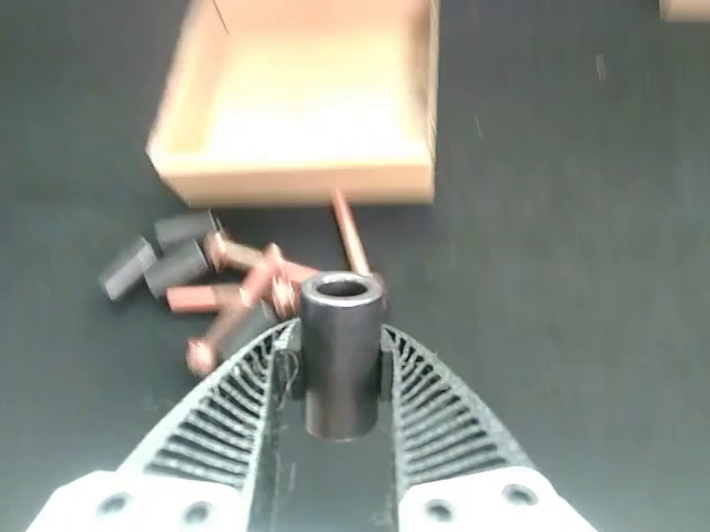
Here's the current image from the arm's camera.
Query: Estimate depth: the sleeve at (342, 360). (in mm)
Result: 115 mm
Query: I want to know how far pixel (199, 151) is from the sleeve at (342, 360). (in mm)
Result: 262 mm
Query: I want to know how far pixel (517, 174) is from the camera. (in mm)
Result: 306 mm
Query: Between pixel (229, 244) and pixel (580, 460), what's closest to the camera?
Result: Pixel (580, 460)
